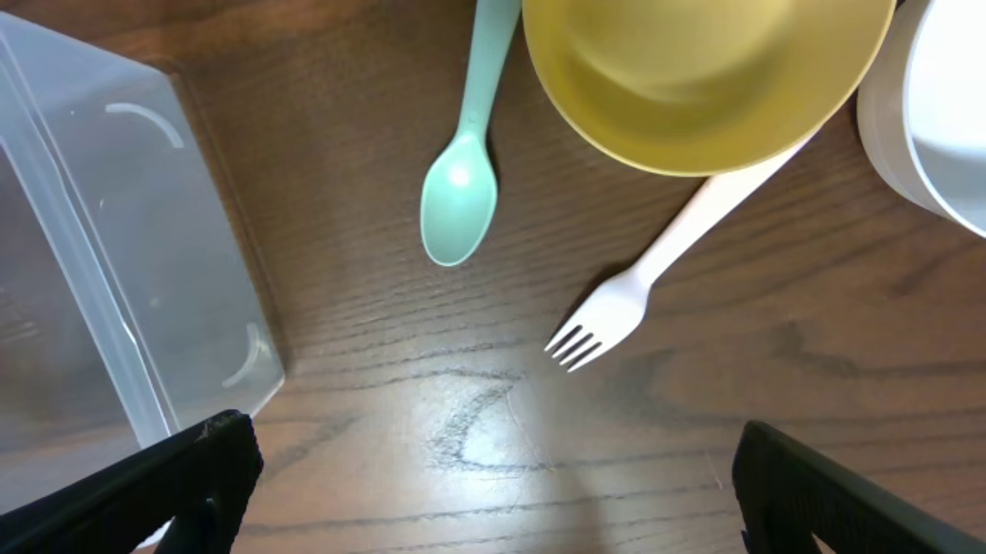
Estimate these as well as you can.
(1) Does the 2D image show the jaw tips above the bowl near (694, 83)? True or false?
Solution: False.
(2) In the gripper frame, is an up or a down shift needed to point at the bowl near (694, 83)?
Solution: Move up.
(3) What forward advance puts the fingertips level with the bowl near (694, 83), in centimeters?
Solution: 15.2 cm more.
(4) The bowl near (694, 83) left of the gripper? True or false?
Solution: False.
